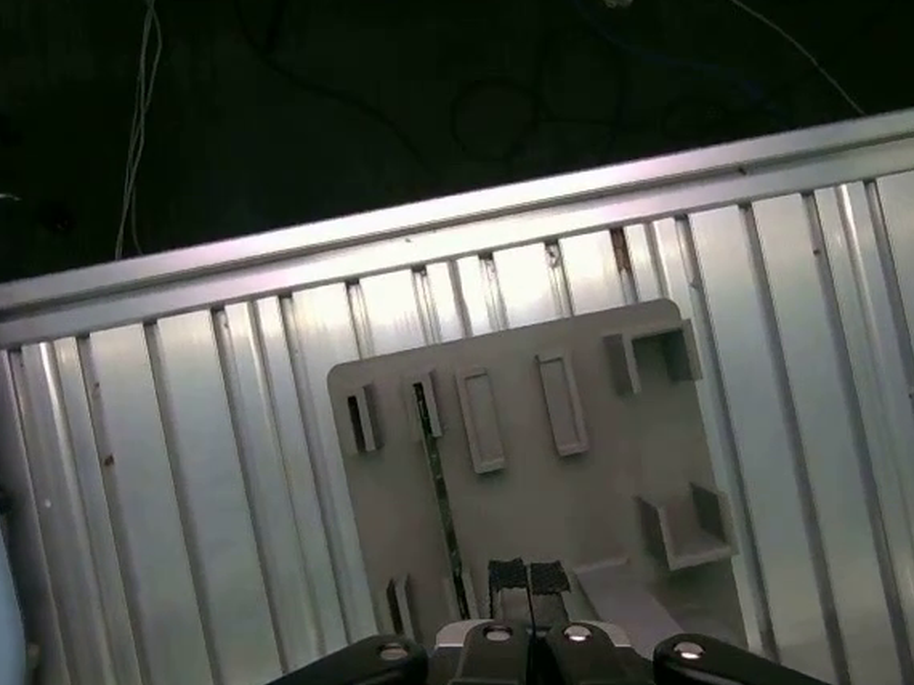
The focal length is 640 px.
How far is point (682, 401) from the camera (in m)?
0.37
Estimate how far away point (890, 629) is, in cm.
37.3
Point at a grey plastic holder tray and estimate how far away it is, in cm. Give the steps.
Pixel: (568, 432)
Opposite edges: (360, 537), (709, 466)
Apparent size = sqrt((709 - 360)^2 + (537 - 466)^2) = 356 px
Actual size: about 20.4 cm
Depth = focal length * actual size / apparent size = 640 * 20.4 / 356 = 36.7 cm
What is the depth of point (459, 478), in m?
0.36
